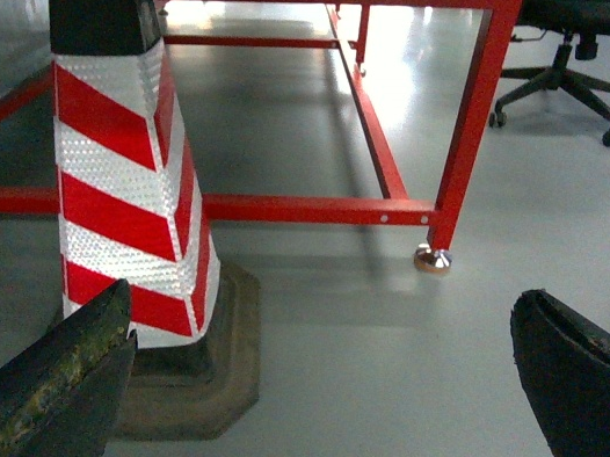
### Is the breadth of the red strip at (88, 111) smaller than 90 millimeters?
yes

